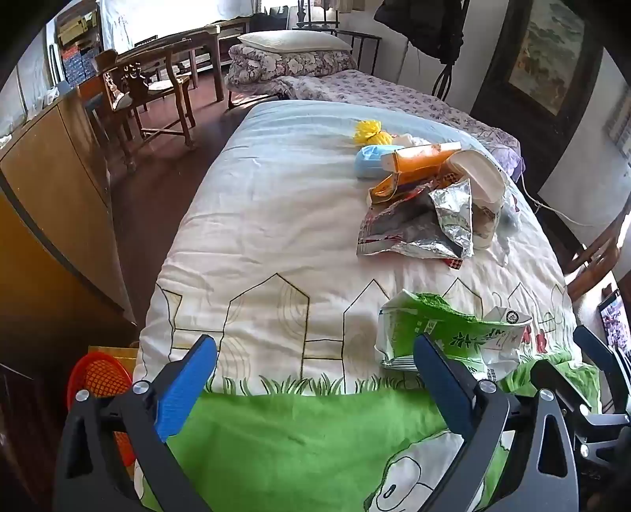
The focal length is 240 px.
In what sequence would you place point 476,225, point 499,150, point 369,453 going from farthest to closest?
point 499,150
point 476,225
point 369,453

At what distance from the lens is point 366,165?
9.43 inches

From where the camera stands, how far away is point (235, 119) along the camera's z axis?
4.512ft

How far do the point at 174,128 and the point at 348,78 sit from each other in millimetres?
1172

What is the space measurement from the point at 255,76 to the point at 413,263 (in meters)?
1.399

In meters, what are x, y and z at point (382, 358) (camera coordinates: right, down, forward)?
(0.042, 0.059, 0.145)

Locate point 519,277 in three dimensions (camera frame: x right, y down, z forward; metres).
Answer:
(0.228, 0.011, 0.202)

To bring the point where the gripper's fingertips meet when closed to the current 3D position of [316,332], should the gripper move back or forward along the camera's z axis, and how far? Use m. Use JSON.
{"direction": "forward", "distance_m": 0.034}

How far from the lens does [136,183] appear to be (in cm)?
100.7

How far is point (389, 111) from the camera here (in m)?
0.378

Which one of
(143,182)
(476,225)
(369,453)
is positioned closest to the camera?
(369,453)

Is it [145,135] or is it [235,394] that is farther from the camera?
[145,135]

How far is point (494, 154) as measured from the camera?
566 mm

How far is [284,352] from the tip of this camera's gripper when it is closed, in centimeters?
4.0

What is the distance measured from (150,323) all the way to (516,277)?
1.181ft

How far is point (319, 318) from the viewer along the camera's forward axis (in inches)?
6.67

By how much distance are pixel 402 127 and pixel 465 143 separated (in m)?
0.137

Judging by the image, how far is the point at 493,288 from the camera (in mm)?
193

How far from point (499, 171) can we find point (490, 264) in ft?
0.338

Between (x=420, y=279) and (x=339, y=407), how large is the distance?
0.122 meters

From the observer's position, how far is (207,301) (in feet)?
0.559

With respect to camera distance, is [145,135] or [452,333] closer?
[452,333]

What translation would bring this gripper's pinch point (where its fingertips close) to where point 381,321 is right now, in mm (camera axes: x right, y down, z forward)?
(41, 0, 18)

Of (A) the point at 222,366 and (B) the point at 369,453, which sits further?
(A) the point at 222,366

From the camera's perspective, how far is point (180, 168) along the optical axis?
1.065m

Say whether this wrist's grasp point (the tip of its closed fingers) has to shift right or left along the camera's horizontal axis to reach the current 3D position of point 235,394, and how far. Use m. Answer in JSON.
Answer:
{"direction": "left", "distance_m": 0.053}

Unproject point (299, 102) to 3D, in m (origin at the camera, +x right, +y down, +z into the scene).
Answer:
(-0.032, -0.310, 0.379)
